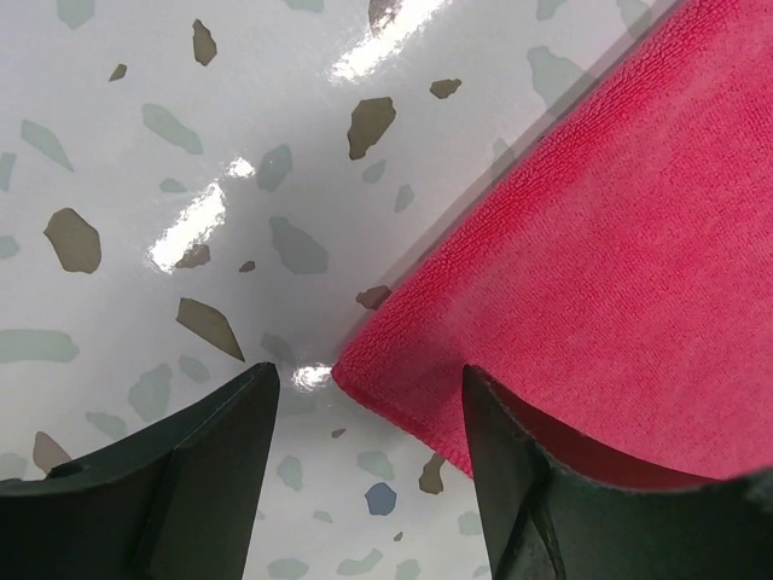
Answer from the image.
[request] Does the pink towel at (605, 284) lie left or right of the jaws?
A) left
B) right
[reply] B
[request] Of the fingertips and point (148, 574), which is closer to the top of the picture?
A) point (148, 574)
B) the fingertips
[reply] B
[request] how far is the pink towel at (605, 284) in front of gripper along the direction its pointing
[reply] 0.9 inches
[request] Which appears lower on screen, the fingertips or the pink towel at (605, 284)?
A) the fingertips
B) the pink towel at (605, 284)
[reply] A
